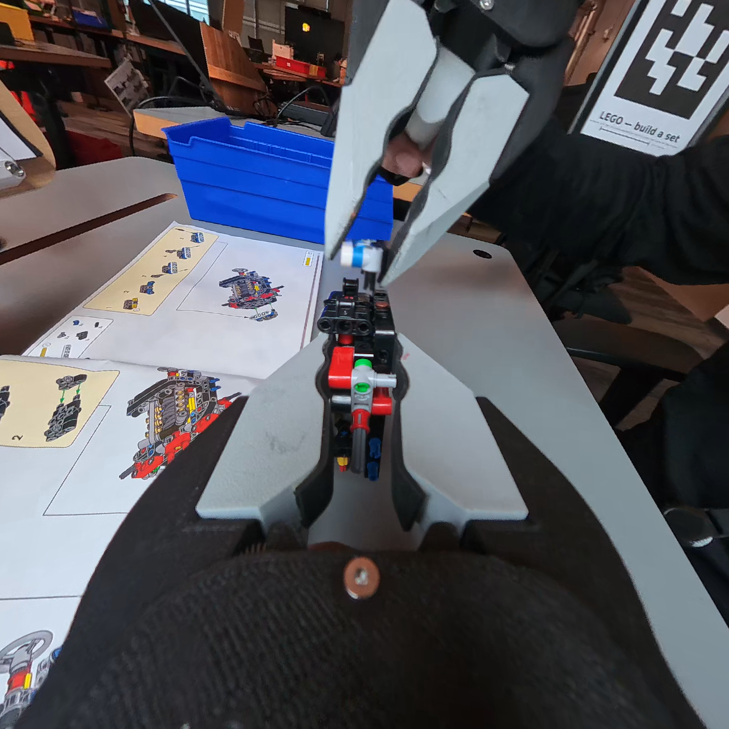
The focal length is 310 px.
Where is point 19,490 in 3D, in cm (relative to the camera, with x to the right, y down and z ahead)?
(-17.0, 6.2, 15.0)

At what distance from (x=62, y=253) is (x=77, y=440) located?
26.2 centimetres

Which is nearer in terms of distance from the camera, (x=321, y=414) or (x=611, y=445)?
(x=321, y=414)

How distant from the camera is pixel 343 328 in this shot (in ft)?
0.411

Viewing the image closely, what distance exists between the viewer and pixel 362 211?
0.417 m

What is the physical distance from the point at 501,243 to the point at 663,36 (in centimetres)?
92.3

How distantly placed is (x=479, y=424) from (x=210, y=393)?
17.5 centimetres

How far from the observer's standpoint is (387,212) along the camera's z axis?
0.415 metres

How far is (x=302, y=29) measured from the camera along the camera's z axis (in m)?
4.942

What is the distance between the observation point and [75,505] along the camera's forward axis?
5.89 inches

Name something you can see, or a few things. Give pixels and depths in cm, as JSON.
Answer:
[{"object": "open instruction booklet", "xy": [177, 316], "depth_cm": 27.2}, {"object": "blue bin", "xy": [268, 177], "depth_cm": 39.1}, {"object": "grey table", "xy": [473, 316], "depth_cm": 38.3}]

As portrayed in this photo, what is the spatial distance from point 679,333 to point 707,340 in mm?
194

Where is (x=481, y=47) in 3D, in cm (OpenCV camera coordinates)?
(5.1, -13.8, 13.3)

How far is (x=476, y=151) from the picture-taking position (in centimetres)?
13.1

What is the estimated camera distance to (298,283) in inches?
13.86

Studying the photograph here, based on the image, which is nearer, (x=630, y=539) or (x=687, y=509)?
(x=630, y=539)

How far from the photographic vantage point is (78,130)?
2886mm

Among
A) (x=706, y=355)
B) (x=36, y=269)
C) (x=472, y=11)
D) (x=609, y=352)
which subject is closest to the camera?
(x=472, y=11)
